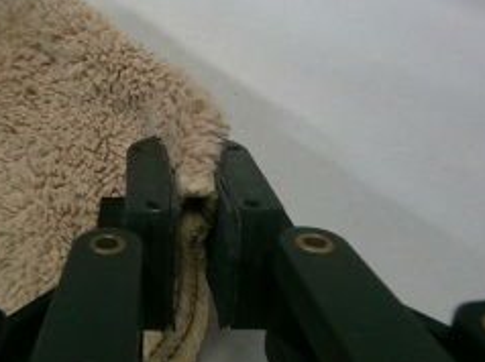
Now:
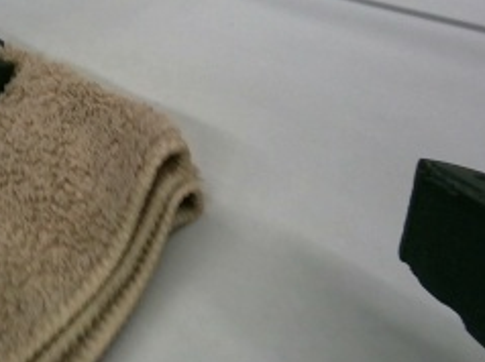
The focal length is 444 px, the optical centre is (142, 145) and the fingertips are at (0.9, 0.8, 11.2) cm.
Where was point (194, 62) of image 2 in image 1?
[288, 42]
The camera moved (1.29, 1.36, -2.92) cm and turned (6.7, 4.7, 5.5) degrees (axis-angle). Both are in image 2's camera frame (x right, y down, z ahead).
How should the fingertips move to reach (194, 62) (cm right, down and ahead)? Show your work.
Match in image 1: (288, 42)
Lens distortion: small
With the camera's turn undone = (288, 42) rotated by (-6.7, -4.7, -5.5) degrees = (238, 86)
Parallax in x = 238 - 194 = 44 px
Pixels from centre = 238 - 142 = 96 px
Depth = (focal length · move right - pixels from centre · move ahead) / parallax = (444 · 1.29 - 96 · (-2.92)) / 44 = (572.76 - (-280.32)) / 44 = 853.08 / 44 = 19.4 cm
Right of the camera = (x - centre x) · depth / focal length = (194 - 142) · 19.4 / 444 = 2.3 cm
Down from the camera = (y - centre y) · depth / focal length = (62 - 145) · 19.4 / 444 = -3.6 cm
From the fingertips = (right, down, depth) - fingertips = (2.3, -3.6, 19.4) - (0.9, 0.8, 11.2) = (1.4, -4.4, 8.2) cm
Would closing now pinch that exact spot? no
